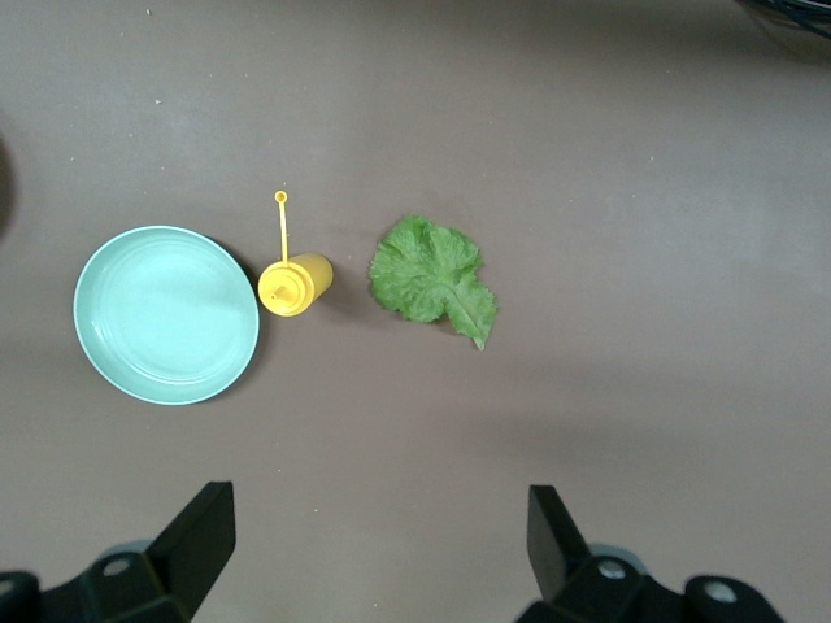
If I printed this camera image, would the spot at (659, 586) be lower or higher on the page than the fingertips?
lower
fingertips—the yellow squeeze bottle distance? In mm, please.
278 mm
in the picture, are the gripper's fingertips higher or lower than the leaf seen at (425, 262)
lower
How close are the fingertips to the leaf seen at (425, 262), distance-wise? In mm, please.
396 mm
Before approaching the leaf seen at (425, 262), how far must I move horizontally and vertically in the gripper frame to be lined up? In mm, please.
22 mm to the right, then 70 mm up
